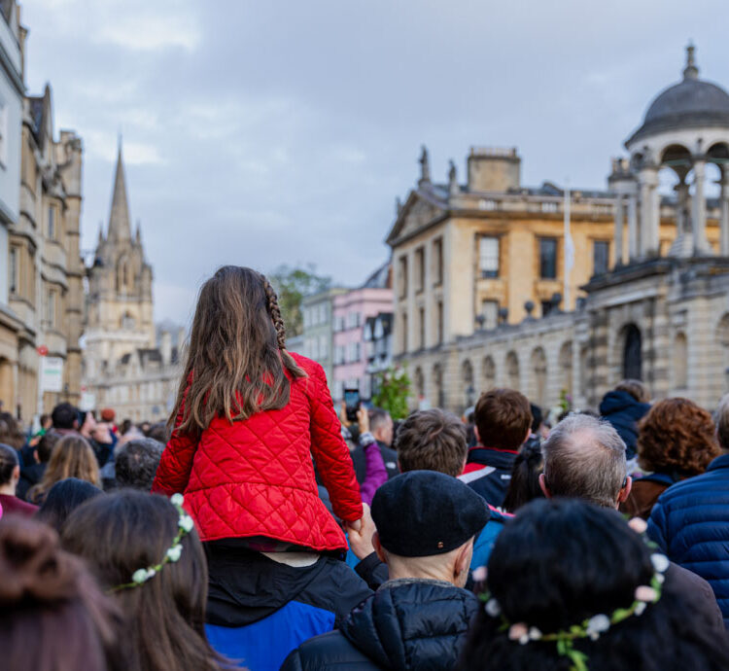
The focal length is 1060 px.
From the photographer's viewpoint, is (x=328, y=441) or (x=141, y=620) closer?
(x=141, y=620)

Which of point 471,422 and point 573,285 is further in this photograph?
point 573,285

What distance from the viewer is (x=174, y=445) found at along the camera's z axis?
4527 millimetres

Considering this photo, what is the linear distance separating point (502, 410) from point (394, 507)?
128 inches

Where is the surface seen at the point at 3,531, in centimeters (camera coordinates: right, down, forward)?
(-63, 34, 184)

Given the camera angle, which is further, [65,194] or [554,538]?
[65,194]

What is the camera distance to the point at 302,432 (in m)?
4.43

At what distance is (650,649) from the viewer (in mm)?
2207

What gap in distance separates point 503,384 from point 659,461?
133 feet

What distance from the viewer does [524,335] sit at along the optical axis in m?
44.8

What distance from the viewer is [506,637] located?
228 centimetres

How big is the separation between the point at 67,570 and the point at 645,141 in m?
30.9

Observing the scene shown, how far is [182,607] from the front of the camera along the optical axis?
2.78m

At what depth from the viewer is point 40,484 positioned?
24.8 ft

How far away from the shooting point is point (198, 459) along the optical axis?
4.35 m

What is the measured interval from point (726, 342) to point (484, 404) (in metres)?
23.8

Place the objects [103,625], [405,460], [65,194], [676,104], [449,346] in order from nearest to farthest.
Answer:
[103,625] → [405,460] → [676,104] → [65,194] → [449,346]

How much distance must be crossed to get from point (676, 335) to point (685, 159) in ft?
17.6

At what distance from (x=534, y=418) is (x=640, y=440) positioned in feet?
10.6

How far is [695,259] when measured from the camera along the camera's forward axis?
30.0 m

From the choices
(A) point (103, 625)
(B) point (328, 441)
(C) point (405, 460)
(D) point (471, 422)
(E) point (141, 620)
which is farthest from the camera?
(D) point (471, 422)

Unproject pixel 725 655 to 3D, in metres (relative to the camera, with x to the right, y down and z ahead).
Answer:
(0.78, 0.69, 2.28)

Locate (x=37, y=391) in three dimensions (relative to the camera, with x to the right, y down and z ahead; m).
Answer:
(-11.64, 1.99, 37.66)
